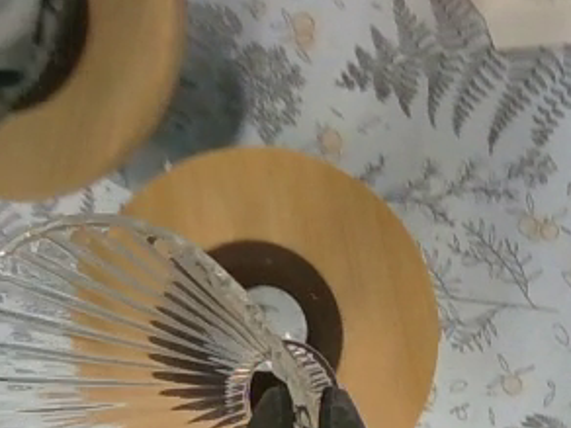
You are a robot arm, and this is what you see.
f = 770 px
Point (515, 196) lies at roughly 37.0 cm from the camera.
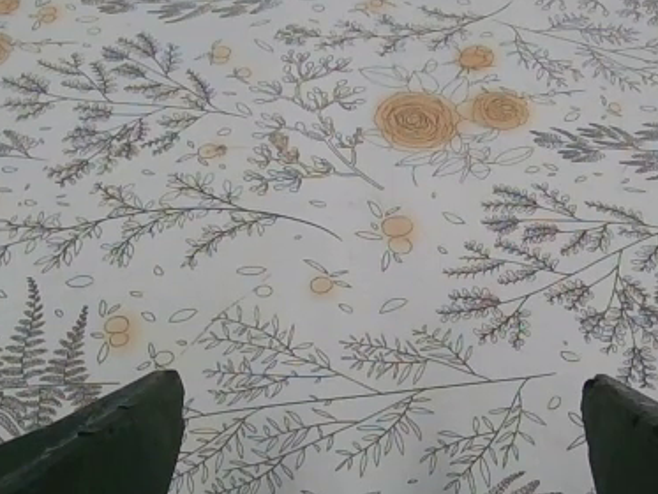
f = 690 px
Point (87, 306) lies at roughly 27.1 cm from the camera.
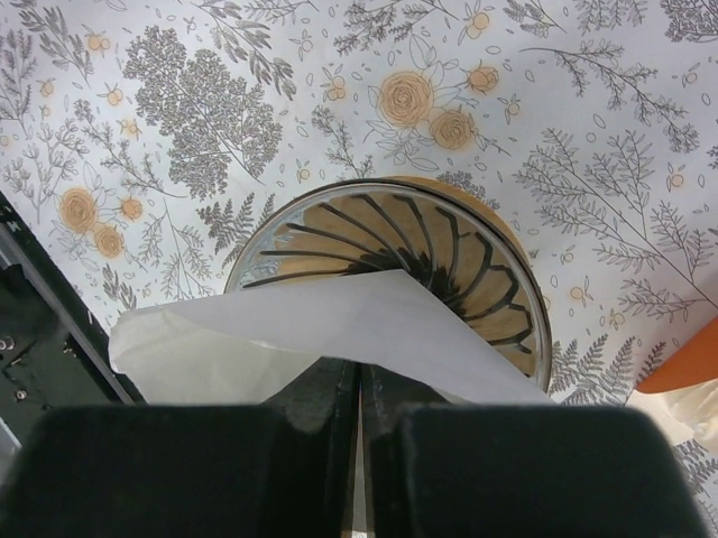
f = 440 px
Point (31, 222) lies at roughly 40.3 cm from the camera.
